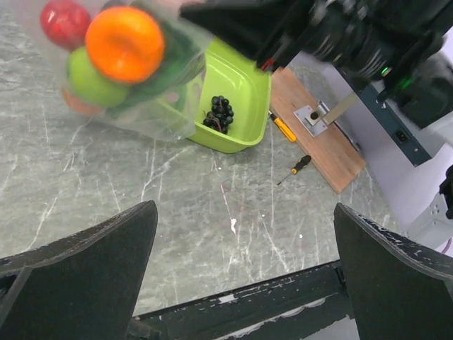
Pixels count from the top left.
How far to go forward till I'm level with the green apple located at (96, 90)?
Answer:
About 22.4 cm.
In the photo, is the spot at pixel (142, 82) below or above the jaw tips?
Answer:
Above.
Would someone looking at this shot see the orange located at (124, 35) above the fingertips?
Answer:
Yep.
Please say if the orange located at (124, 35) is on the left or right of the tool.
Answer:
Left.
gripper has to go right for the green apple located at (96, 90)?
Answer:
Nope.
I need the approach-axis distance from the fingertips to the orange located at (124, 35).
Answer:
About 22.2 cm.
